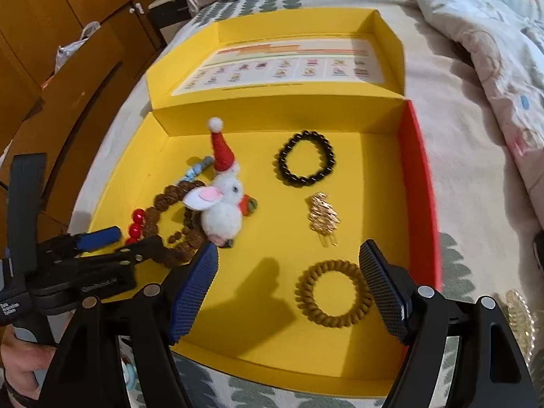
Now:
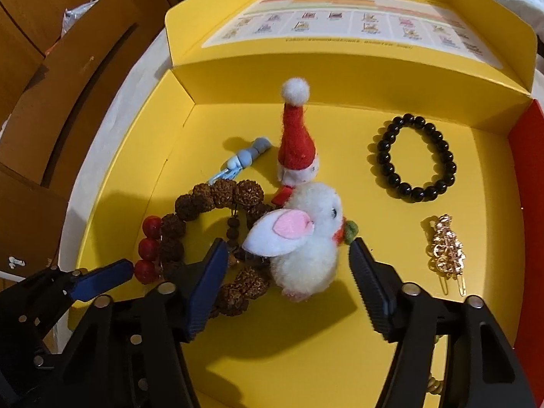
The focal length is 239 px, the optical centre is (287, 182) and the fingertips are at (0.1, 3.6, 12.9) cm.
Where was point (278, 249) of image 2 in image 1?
[201, 206]
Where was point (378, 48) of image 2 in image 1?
[278, 89]
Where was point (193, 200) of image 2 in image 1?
[164, 195]
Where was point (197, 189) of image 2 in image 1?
[167, 189]
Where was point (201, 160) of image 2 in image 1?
[171, 173]
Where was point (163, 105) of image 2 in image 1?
[146, 138]
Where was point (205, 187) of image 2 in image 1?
[172, 187]
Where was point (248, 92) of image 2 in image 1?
[202, 126]
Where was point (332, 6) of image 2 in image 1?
[265, 56]
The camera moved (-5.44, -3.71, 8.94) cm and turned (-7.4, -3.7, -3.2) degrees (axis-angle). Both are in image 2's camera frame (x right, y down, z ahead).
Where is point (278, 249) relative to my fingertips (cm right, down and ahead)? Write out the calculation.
Same point in image 1: (201, 206)
Lens distortion: small
With the camera's turn undone = (201, 206) rotated by (7.4, 3.7, 3.2) degrees = (218, 171)
Shift in y = 171 − 249 = -78 px
Pixels from centre = 171 − 182 = -11 px
Depth = (focal length × move down − pixels from centre × move ahead) ÷ shift = (239 × (-3.71) − (-11) × 8.94) ÷ (-78) = (-886.69 − (-98.34)) ÷ (-78) = -788.35 ÷ (-78) = 10.1 cm
Right of the camera = (x − centre x) × depth ÷ focal length = (278 − 287) × 10.1 ÷ 239 = -0.4 cm
Down from the camera = (y − centre y) × depth ÷ focal length = (249 − 182) × 10.1 ÷ 239 = 2.8 cm
Offset = (right, down, depth) − fingertips = (-0.4, 2.8, 10.1) − (0.1, 3.6, 12.9) = (-0.5, -0.8, -2.8) cm
Between the fingers? maybe
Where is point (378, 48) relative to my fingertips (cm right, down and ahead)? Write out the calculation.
Same point in image 1: (278, 89)
Lens distortion: too large to triangulate
Estimated depth ≈ 14.4 cm
Right of the camera ≈ 6.6 cm
Down from the camera ≈ -9.7 cm
Offset = (right, down, depth) − fingertips = (6.6, -9.7, 14.4) − (0.1, 3.6, 12.9) = (6.5, -13.3, 1.5) cm
Between the fingers? no
